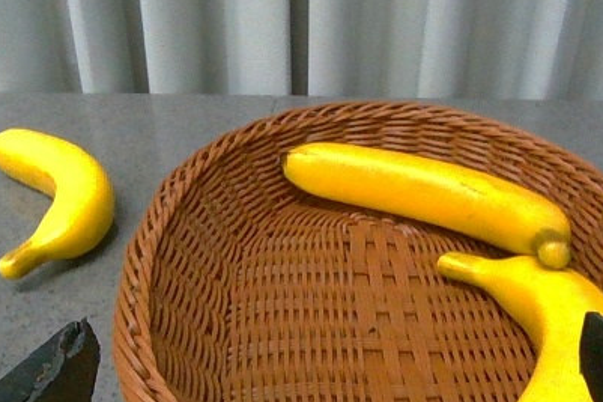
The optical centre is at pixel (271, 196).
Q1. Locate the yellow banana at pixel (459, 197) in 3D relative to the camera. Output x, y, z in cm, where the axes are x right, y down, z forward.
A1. (11.0, 0.1, 35.0)

